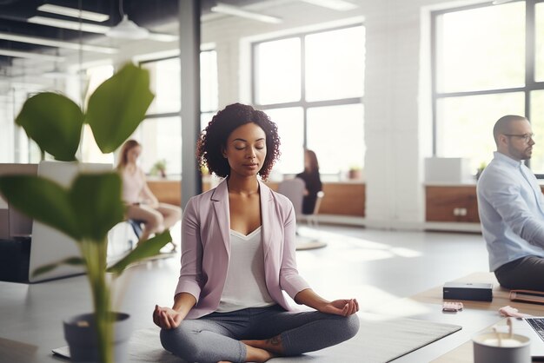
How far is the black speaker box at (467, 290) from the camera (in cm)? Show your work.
Opposite edges: (442, 290), (492, 292)
True span: about 29.7 cm
Apparent span = sqrt((492 - 442)^2 + (292 - 290)^2) = 50 px
Focal length: about 610 px
Depth = focal length * true span / apparent span = 610 * 29.7 / 50 = 362.3 cm
